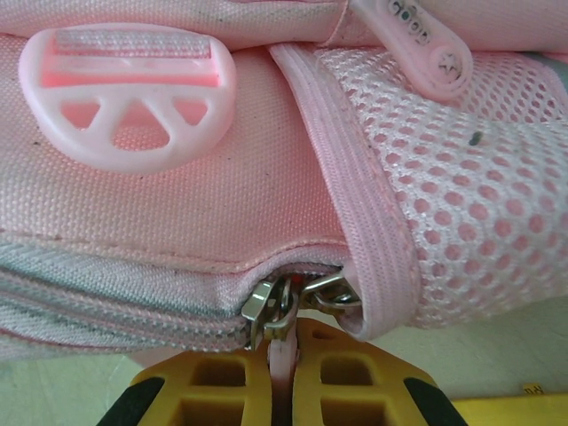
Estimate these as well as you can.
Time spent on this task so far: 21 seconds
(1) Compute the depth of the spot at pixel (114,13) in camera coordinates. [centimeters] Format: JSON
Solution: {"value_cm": 7.1}
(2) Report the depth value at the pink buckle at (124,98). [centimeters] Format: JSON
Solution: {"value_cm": 6.5}
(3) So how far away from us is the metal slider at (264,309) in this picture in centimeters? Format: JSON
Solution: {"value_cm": 6.7}
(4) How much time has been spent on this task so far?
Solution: So far, 21 seconds have been spent on this task.
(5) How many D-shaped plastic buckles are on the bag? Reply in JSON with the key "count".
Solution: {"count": 1}
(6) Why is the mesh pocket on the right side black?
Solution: The mesh pocket isn't black; it is light pink.
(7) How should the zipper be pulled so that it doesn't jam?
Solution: Hold the zipper's pull tab firmly and move it slowly along the line of the teeth, keeping loose fabric out of the way.
